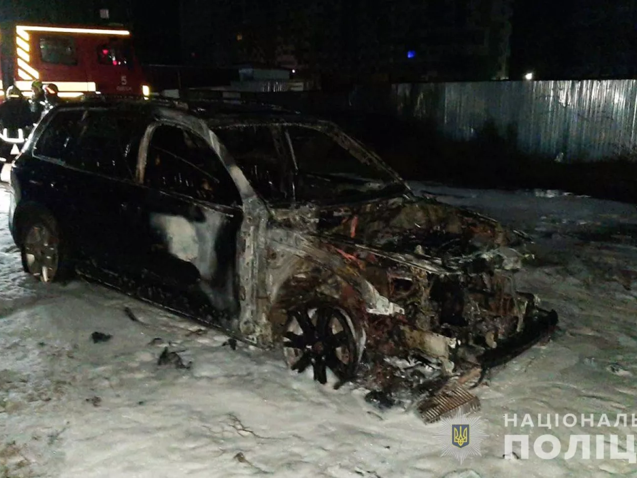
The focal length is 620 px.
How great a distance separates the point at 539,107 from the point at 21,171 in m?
10.3

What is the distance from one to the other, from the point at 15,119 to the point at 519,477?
9.93 m

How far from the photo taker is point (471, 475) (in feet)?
9.97

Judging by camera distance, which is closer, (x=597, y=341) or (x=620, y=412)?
(x=620, y=412)

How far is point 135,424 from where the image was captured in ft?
11.1

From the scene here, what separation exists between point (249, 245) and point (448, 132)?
11.1 m

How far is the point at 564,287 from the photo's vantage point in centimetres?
590

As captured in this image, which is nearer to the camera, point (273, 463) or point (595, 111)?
point (273, 463)

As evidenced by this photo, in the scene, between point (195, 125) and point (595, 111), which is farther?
point (595, 111)

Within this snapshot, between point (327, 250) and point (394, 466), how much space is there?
1.25 meters

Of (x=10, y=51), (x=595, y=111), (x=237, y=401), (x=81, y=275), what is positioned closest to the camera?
(x=237, y=401)

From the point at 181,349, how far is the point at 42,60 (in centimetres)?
1219

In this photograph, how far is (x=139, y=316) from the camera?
4914 millimetres

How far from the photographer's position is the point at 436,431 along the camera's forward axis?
3420 mm

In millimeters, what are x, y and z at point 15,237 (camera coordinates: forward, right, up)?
(5656, -2758, 13)

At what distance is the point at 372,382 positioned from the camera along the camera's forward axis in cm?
383

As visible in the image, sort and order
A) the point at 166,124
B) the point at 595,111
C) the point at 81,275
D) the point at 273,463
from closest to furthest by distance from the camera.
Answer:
the point at 273,463
the point at 166,124
the point at 81,275
the point at 595,111

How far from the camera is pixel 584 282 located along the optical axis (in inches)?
238

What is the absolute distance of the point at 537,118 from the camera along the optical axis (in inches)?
500

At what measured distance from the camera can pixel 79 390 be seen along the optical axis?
374cm

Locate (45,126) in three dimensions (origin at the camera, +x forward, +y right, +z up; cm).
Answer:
(549, -241, 100)

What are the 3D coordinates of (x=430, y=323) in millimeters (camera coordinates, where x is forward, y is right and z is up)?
(3580, 640, -487)

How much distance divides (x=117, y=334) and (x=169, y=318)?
0.45m
